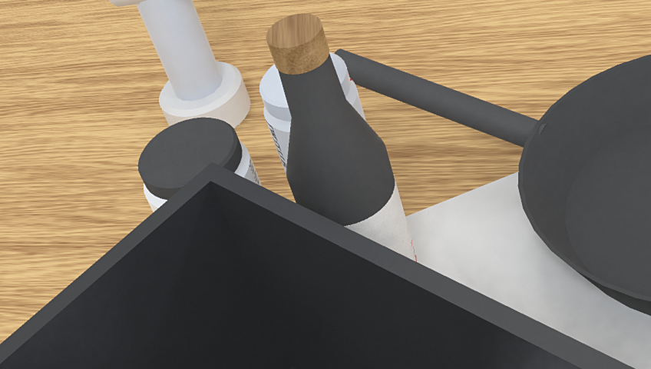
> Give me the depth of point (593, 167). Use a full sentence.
The estimated depth of point (593, 167) from the camera is 73.2 centimetres.
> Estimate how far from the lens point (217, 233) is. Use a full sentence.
The distance between the lens and point (217, 233) is 57.9 centimetres.
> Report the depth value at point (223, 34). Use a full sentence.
Point (223, 34) is at a depth of 99.0 centimetres.
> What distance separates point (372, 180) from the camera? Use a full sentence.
Point (372, 180) appears at a camera distance of 57.7 centimetres.
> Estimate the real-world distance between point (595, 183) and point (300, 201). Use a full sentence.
The straight-line distance between point (595, 183) and point (300, 201) is 24.0 centimetres.
